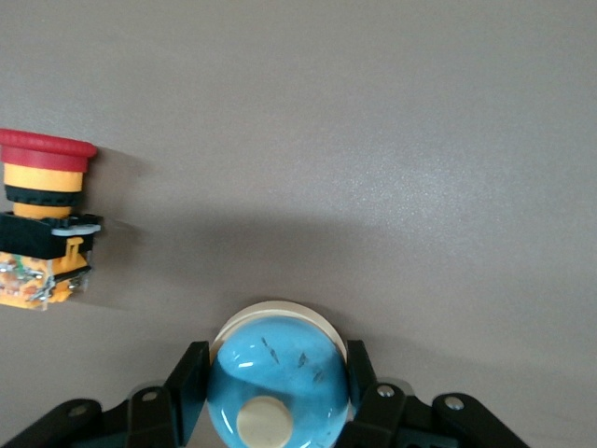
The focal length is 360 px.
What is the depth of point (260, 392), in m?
0.131
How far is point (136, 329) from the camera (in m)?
0.182
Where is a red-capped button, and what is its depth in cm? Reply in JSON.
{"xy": [32, 149], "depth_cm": 15.0}
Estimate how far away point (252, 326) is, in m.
0.145
